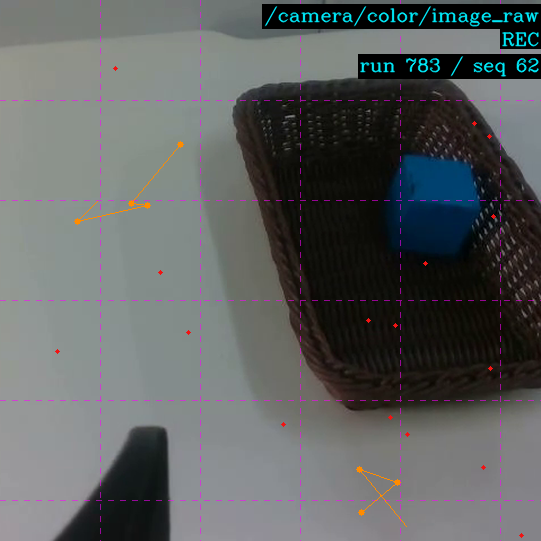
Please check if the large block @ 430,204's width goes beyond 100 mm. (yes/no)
No.
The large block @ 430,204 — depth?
485 mm.
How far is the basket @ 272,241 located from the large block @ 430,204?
120 mm.
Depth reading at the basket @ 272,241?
456 mm.
